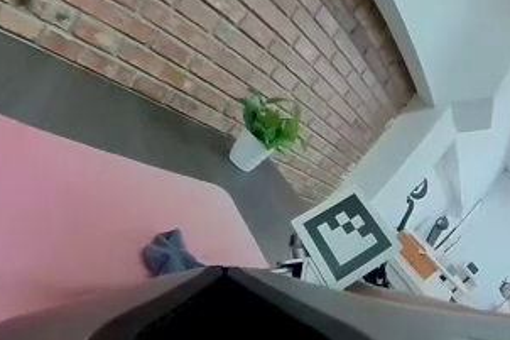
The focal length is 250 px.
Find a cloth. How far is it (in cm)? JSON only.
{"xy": [169, 252], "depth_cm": 27.8}
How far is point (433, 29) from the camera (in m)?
0.758
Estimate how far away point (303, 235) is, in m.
0.186
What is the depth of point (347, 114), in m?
1.050
